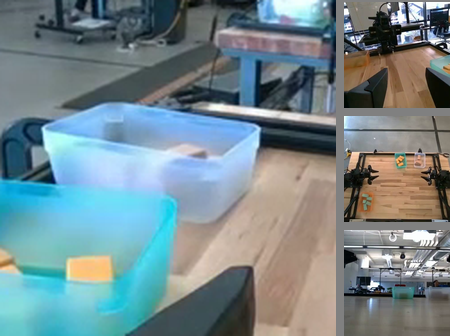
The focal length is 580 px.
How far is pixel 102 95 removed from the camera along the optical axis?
420.3 centimetres

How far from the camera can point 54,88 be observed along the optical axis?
4.500 m

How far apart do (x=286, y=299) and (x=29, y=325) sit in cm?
17.4

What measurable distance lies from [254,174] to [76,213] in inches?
9.86

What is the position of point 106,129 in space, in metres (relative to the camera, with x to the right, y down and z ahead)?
(-0.064, -0.043, 0.696)

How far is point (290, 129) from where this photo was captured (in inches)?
31.22

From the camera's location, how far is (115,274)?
0.459 metres

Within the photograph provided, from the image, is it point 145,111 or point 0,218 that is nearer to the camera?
point 0,218

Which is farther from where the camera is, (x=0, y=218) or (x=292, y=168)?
(x=292, y=168)

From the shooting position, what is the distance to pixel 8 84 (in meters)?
4.590

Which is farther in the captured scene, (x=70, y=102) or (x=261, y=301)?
(x=70, y=102)

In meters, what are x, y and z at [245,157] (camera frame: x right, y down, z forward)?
(0.077, -0.010, 0.576)

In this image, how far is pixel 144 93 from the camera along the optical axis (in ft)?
13.861

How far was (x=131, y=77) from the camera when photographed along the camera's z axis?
15.178 feet

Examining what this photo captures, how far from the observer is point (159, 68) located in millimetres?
4753

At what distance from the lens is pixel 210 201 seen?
21.10 inches

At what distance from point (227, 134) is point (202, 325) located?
56.0cm

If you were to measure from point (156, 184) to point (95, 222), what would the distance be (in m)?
0.102

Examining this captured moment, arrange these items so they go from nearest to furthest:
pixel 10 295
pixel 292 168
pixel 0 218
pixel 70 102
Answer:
1. pixel 10 295
2. pixel 0 218
3. pixel 292 168
4. pixel 70 102

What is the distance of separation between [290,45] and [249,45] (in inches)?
3.54

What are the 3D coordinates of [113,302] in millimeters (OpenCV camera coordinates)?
(-28, 75, 336)

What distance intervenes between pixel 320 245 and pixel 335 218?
2.39 inches

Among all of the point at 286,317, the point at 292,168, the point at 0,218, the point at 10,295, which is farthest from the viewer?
the point at 292,168
